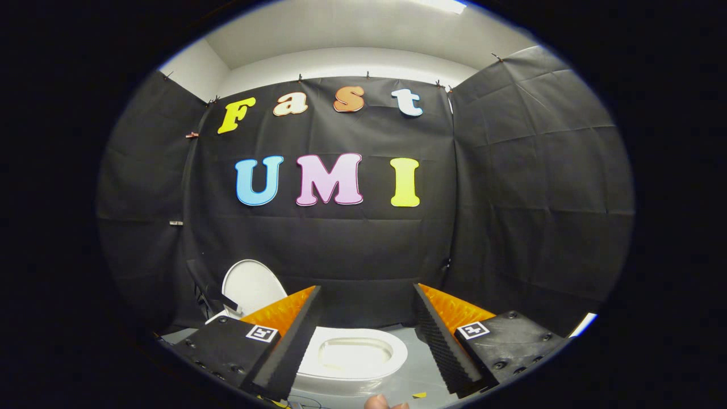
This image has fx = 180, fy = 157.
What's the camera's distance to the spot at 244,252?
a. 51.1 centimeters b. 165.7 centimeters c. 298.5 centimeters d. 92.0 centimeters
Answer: d
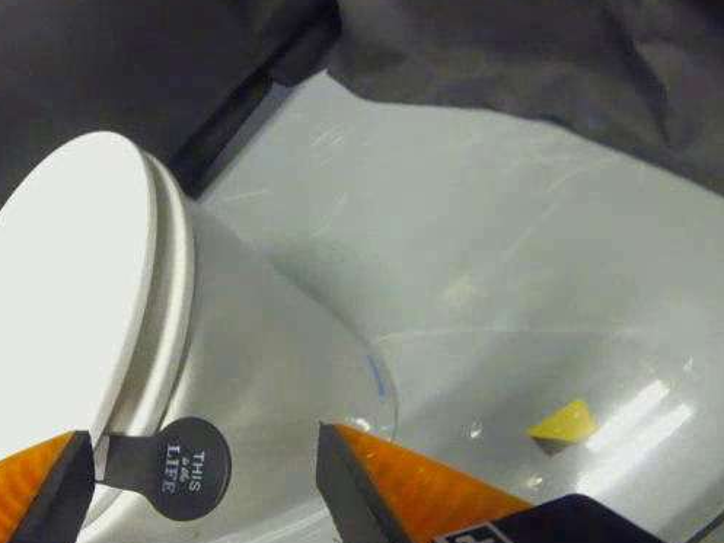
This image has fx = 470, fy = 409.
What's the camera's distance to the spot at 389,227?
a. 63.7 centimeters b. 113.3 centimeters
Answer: a
